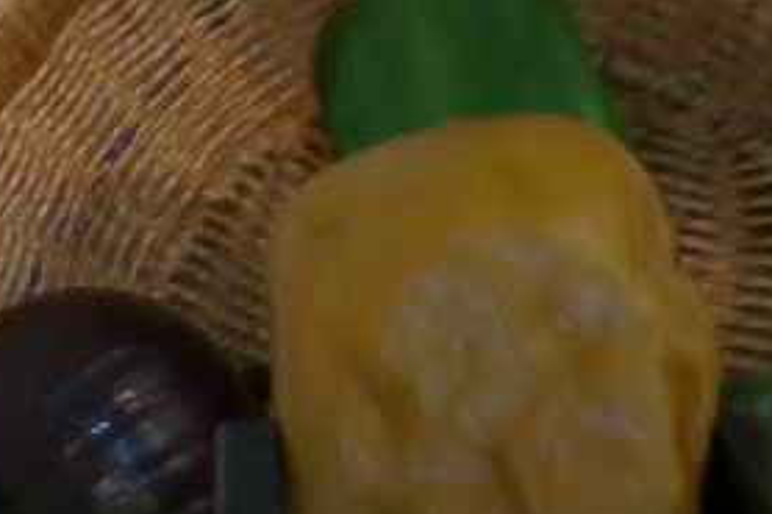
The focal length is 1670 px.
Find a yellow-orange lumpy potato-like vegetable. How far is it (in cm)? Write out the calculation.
Location: (504, 443)
Edges: (287, 458), (708, 435)
Size in pixels = √((708 - 287)² + (458 - 435)²) = 422 px
Physical size ≈ 4.2 cm
Distance from the camera = focal length · physical size / size in pixels = 1670 · 4.2 / 422 = 16.6 cm
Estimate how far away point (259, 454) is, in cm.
17.0
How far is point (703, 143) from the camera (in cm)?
40.2
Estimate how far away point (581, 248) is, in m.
0.171
